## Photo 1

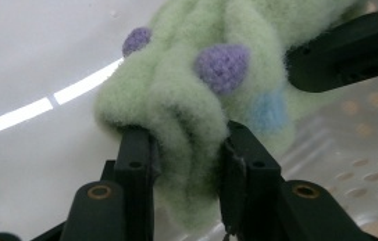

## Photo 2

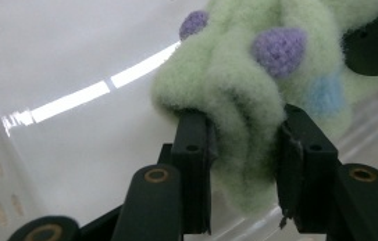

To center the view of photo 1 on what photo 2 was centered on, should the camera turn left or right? Left.
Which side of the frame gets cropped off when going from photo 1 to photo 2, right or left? Right.
